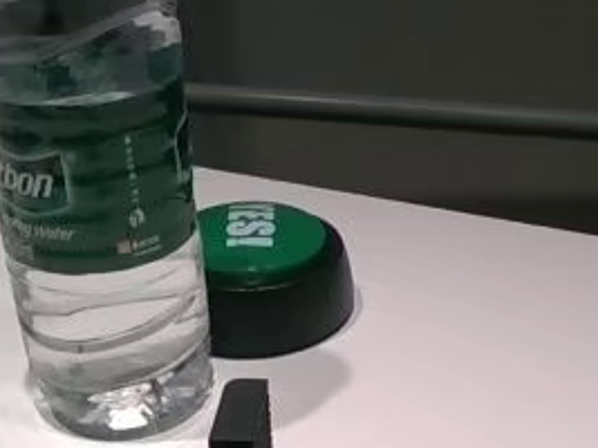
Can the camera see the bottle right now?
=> yes
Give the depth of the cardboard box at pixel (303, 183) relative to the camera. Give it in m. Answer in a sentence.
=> This image doesn't seem to have a cardboard box in it.
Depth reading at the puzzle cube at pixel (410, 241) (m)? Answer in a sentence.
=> The camera can't see the puzzle cube from here.
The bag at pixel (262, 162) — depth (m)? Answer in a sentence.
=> I can't spot any bag.
